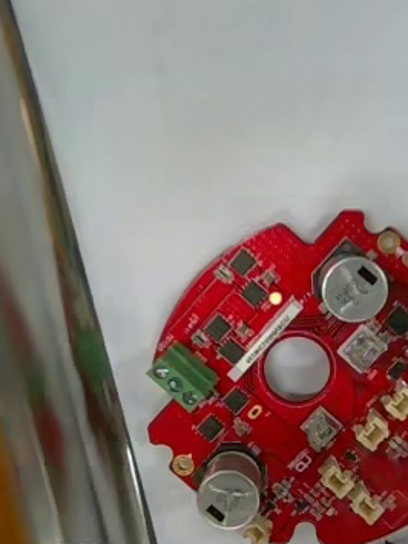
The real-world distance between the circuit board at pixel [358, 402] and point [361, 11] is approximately 10 cm.
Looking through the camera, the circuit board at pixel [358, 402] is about 16 cm away.
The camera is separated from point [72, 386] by 17 cm.
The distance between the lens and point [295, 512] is 17 cm.
